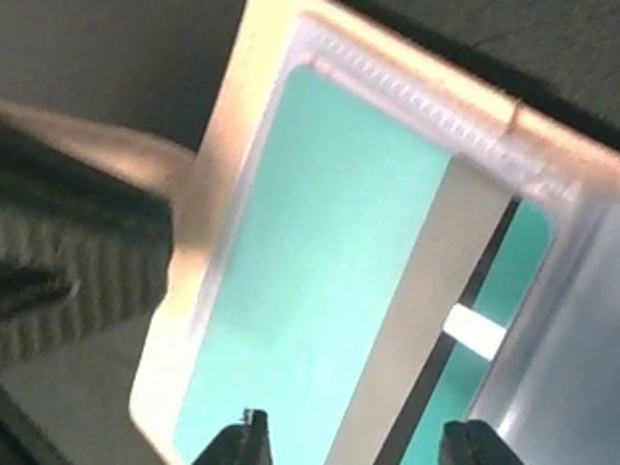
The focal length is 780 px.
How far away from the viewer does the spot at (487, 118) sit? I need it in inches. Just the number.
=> 4.4
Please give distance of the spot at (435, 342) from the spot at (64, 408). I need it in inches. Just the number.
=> 5.0
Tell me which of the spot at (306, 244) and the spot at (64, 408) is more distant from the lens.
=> spot at (64, 408)
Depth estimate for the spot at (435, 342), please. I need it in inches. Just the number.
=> 4.7
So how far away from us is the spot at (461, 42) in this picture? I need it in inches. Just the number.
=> 4.7
